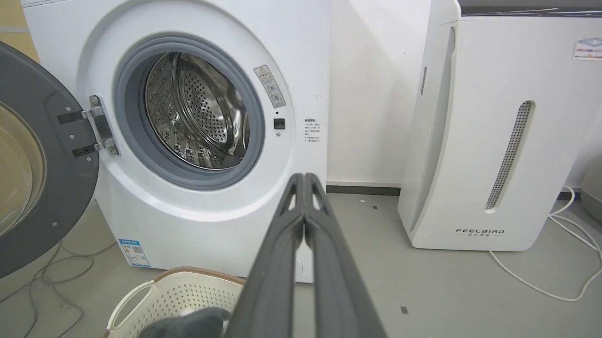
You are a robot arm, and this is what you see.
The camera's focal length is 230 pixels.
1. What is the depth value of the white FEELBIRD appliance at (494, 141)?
55.9 cm.
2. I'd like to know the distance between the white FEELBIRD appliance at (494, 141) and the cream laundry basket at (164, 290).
They're about 87.6 cm apart.
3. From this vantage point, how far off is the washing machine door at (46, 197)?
About 44.3 cm from the camera.
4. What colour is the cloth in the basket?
Dark grey
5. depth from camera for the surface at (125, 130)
It's about 51.7 cm away.
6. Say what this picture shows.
A gripper points toward a front-loading washing machine with its door open, with a basket in front of it and another appliance to the right.
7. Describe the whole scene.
A white front-loading washing machine stands on the left with its round door swung open, and a cream basket holding dark cloth sits on the floor in front of it. On the right is a white appliance labelled FEELBIRD, with a pale cable lying on the grey floor beside it. Two dark gripper fingers reach in from the bottom centre of the view.
